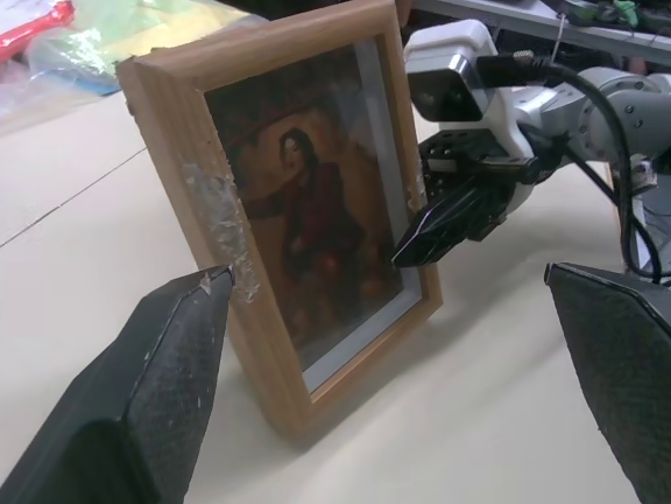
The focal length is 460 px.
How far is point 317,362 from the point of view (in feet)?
0.74

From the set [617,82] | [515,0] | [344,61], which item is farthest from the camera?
[515,0]

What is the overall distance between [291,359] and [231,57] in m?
0.12

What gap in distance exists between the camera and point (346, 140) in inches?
8.19

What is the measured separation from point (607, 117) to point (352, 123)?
0.15 meters

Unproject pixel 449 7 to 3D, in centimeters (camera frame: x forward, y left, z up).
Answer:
(92.9, -23.4, 50.3)

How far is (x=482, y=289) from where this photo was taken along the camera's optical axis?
298mm

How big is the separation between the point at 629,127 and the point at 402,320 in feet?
0.60

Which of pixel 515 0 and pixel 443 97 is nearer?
pixel 443 97

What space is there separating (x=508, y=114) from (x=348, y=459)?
0.20 m

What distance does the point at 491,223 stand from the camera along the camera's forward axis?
25.6 centimetres

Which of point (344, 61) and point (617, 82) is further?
point (617, 82)

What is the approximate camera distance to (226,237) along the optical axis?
0.17m

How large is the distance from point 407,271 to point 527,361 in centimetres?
8.9

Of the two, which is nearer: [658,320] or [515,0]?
[658,320]

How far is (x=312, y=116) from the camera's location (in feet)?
0.63

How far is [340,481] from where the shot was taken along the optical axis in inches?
8.16

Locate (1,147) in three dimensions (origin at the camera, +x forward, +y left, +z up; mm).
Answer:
(388, 284, 89)

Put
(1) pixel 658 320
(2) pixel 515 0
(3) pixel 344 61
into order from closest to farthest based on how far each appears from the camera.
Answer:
(1) pixel 658 320, (3) pixel 344 61, (2) pixel 515 0

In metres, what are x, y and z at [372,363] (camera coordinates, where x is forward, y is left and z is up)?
(0.235, -0.019, -0.057)

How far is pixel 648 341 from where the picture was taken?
0.07m

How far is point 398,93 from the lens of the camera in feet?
0.70
